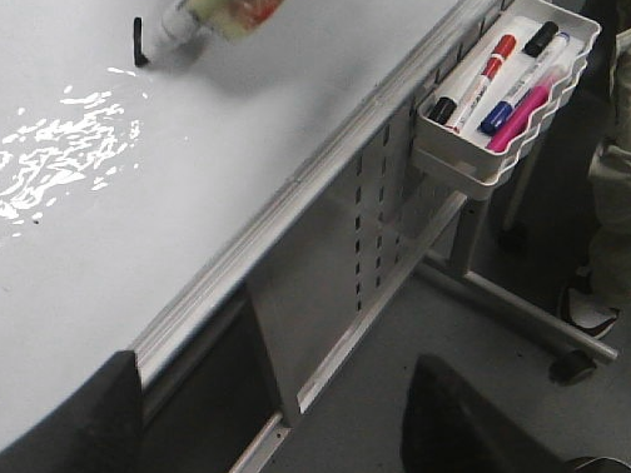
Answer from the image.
Q: Give the straight-line distance between the white-and-yellow marker at (212, 1) and the tool tip. Use cm.
A: Approx. 19.6 centimetres.
Q: how far left or right do the fingers have to go to be in line with the short black stroke at (139, 40)
Use cm.
A: 5.9 centimetres to the left.
Q: Tell me whether the short black stroke at (139, 40) is above or below the gripper axis in the wrist view, and how far. Use cm.
A: 5.0 centimetres up.
Q: From where this photo was taken, how far away is the short black stroke at (139, 40), in cm?
A: Approx. 28.5 centimetres.
